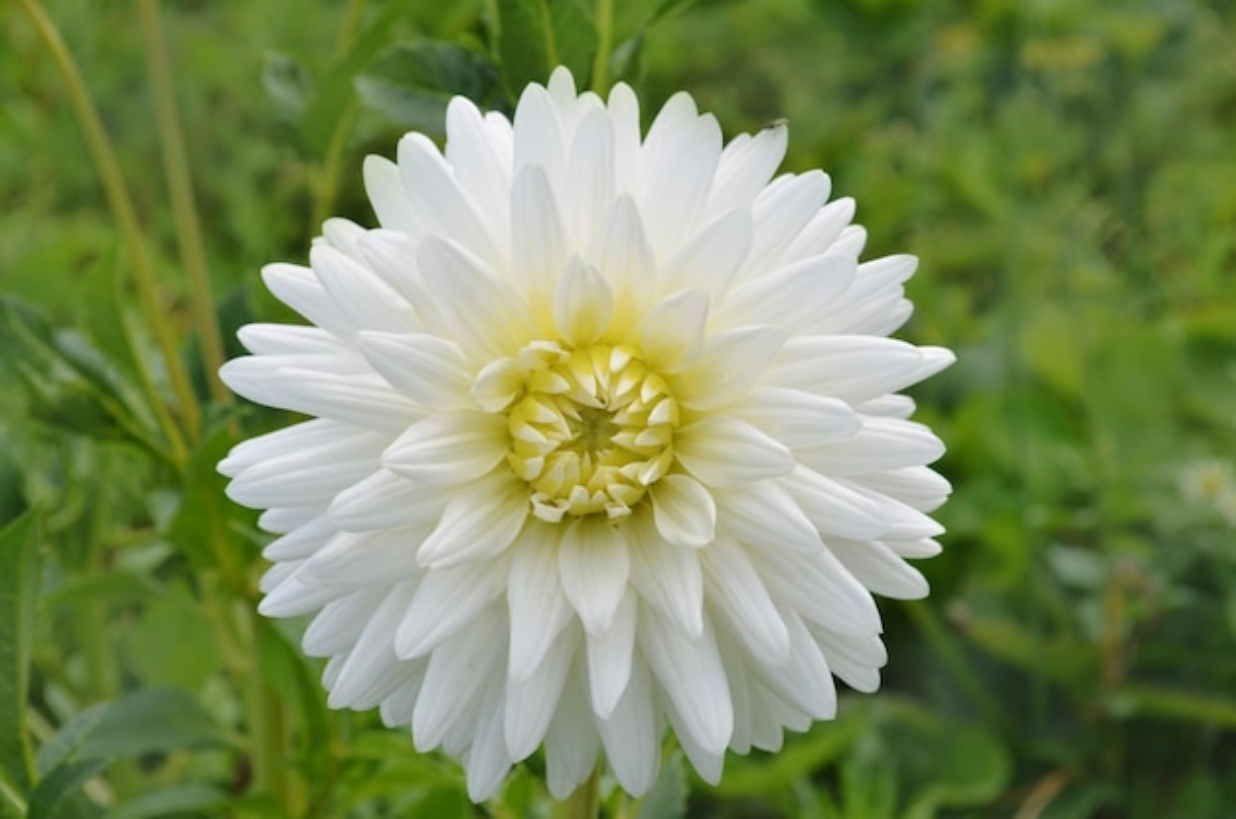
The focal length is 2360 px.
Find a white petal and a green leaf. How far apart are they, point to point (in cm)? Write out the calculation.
White petal: pixel (318, 393), depth ≈ 38.5 cm
Green leaf: pixel (131, 729), depth ≈ 52.1 cm
Offset in the image plane ≈ 9.4 cm
Depth offset = 52.1 − 38.5 = 13.6 cm
Straight-line distance = √(offset in the image plane² + depth offset²) = √(9.4² + 13.6²) = 16.5 cm
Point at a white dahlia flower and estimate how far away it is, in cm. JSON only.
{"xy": [593, 443], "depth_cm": 40.6}
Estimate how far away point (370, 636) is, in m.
0.395
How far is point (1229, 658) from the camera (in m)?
0.706
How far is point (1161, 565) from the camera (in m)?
0.741
